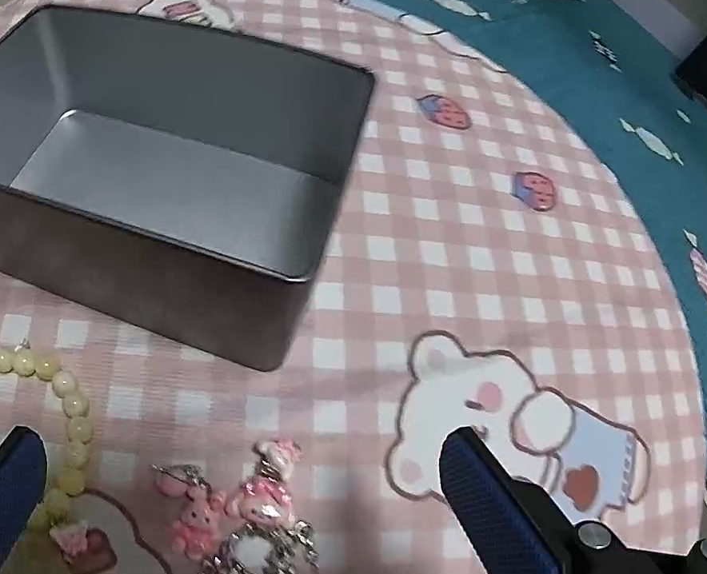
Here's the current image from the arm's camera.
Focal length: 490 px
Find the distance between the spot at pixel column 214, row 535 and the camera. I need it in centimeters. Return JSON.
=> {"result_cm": 14.2}
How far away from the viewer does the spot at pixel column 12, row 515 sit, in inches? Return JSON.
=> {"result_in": 3.0}
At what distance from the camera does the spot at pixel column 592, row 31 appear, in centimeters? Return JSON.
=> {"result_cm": 106.3}
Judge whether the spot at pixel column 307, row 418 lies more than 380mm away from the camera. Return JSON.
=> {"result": false}
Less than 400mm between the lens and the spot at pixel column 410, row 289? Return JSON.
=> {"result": true}
